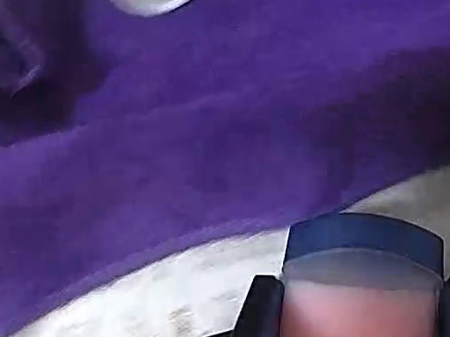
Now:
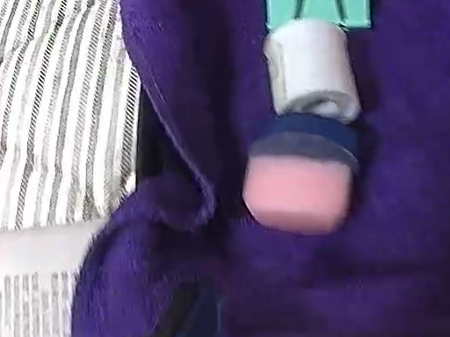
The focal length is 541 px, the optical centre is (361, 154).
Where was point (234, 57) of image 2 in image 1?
out of view
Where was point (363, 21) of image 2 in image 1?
out of view
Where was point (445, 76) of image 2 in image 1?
out of view
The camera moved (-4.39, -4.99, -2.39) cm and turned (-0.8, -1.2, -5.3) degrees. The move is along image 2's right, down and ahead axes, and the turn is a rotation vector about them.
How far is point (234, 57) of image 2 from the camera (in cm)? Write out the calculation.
Same point in image 1: out of view, so can't triangulate
Depth: about 21.2 cm
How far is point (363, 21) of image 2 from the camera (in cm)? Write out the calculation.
Same point in image 1: out of view, so can't triangulate
Depth: about 21.7 cm
